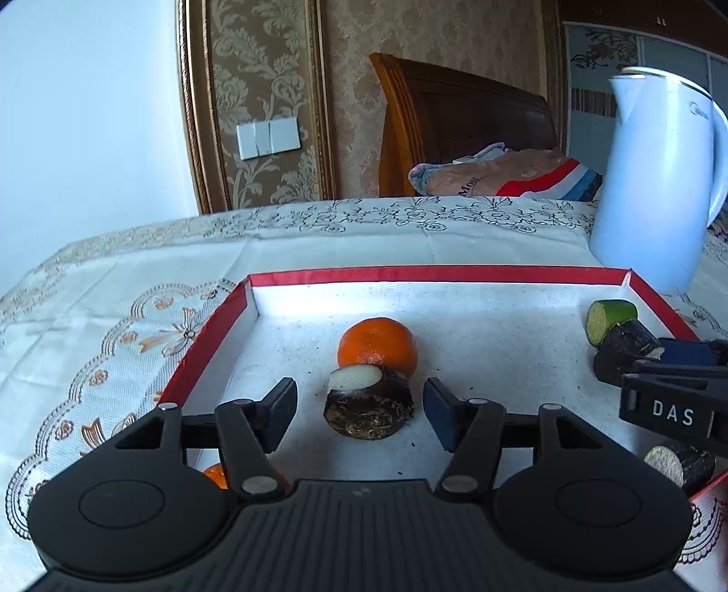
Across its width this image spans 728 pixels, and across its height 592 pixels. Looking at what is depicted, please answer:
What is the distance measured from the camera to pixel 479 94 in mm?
1280

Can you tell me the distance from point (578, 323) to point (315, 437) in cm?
20.1

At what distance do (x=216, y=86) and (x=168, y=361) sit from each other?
71.4 cm

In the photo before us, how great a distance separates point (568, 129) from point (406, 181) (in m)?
2.813

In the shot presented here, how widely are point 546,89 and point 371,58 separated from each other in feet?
6.209

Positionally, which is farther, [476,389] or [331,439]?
[476,389]

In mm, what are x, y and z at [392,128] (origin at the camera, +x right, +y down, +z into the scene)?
(105, -573, 1014)

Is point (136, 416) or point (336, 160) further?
point (336, 160)

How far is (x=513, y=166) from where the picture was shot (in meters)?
1.135

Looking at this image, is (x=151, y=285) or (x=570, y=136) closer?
(x=151, y=285)

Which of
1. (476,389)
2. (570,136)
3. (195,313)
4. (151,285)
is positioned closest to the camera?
(476,389)

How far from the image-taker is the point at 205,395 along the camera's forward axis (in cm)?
17.2

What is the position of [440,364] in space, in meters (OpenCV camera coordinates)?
(0.048, 0.037, 0.200)

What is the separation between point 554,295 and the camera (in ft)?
0.766

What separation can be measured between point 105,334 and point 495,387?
0.313m

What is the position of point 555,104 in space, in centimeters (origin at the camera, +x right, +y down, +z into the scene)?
(161.6, -164.4, 213.9)

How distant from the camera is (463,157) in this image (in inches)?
48.43

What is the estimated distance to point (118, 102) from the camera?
52.5 centimetres

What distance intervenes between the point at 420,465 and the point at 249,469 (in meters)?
0.104

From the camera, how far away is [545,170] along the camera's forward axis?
1.202 m

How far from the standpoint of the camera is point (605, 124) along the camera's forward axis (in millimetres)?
2336

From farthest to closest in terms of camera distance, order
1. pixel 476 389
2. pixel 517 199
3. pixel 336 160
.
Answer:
pixel 336 160 → pixel 517 199 → pixel 476 389

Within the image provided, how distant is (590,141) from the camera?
254.0cm
